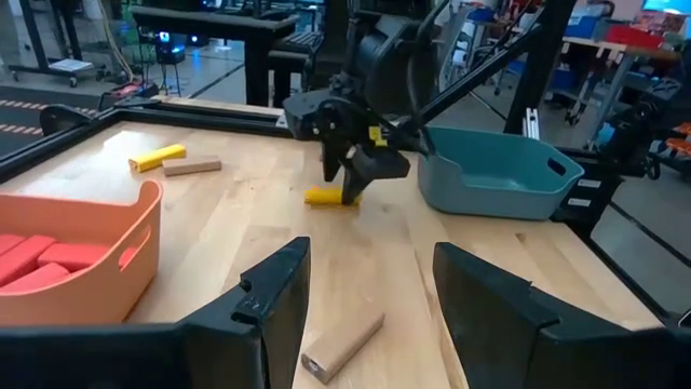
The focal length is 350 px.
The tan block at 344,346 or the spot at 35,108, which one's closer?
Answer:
The tan block at 344,346.
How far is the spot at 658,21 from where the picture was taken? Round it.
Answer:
2.9 m.
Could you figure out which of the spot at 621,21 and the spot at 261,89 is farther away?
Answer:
The spot at 621,21.
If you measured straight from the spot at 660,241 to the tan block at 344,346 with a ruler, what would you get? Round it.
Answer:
2.3 m.
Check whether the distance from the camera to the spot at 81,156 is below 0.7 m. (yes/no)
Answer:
Yes.
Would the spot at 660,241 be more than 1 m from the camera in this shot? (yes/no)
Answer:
Yes.
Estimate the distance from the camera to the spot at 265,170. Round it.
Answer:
0.5 m.
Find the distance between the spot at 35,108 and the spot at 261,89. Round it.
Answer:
2.7 m.
